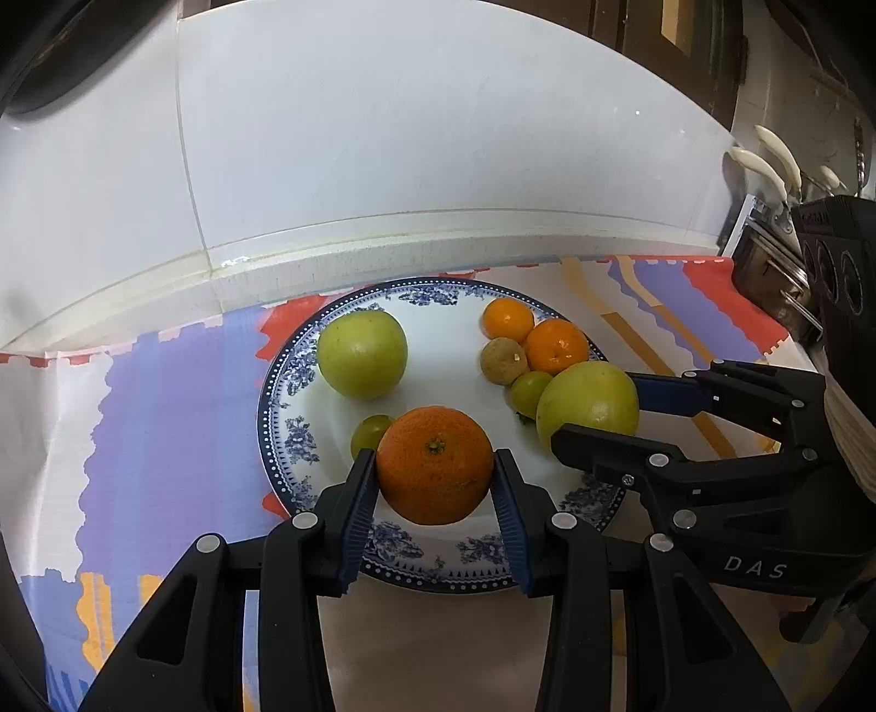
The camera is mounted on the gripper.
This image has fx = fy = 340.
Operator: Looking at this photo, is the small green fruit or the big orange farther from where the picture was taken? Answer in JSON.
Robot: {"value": "small green fruit"}
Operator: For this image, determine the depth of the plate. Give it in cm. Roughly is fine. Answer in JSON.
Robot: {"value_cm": 17}
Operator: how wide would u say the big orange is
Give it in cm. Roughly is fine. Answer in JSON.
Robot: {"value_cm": 4}
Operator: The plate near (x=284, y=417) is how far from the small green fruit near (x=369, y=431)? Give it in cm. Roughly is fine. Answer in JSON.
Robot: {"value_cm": 5}
